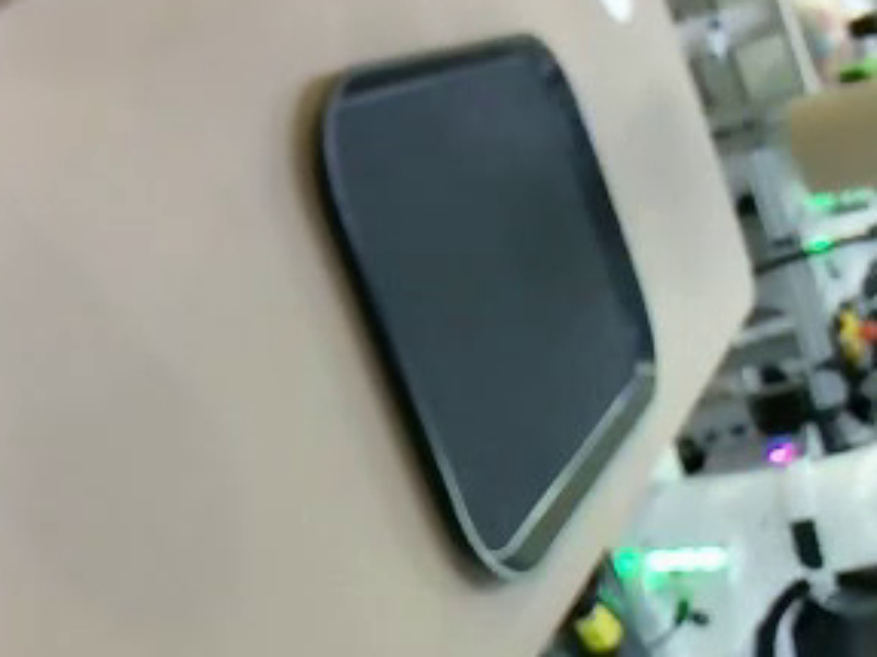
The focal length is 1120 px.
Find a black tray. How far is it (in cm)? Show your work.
Position in the image: (472, 215)
Endpoints: (418, 58), (574, 505)
Size in the image = sqrt((574 - 418)^2 + (505 - 58)^2) = 473 px
Physical size ≈ 26.2 cm
Depth = focal length * physical size / size in the image = 1120 * 26.2 / 473 = 62.0 cm
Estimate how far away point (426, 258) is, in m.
0.552
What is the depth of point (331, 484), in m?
0.452
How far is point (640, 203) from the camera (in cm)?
86.8
